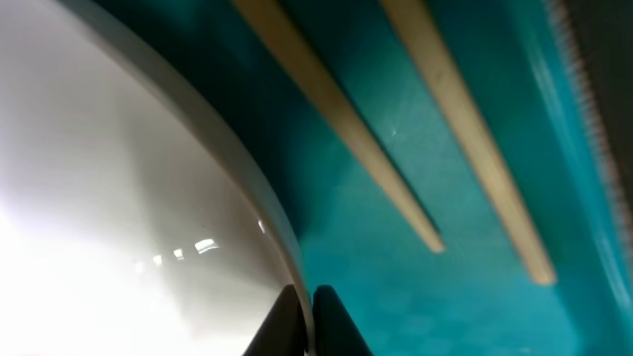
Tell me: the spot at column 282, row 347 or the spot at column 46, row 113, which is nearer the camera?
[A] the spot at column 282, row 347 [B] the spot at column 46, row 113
A

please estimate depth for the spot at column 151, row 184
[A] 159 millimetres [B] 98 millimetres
B

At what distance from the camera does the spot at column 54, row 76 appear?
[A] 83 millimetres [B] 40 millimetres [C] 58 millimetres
A

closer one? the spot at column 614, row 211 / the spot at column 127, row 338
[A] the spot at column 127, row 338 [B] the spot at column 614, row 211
B

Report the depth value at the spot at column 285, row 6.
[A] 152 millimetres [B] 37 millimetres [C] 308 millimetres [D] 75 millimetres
D

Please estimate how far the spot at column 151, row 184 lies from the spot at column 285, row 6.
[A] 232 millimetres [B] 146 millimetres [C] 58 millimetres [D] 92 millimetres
C

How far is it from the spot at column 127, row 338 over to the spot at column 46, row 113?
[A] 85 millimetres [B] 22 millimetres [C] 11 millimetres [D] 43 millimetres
A

